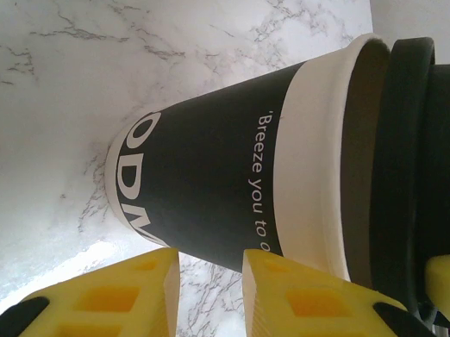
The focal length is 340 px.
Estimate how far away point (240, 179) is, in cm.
9.5
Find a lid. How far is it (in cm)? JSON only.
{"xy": [434, 171], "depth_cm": 7.5}
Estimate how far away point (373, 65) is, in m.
0.089
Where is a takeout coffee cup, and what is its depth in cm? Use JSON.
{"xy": [210, 171], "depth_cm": 10.3}
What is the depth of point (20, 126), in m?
0.126
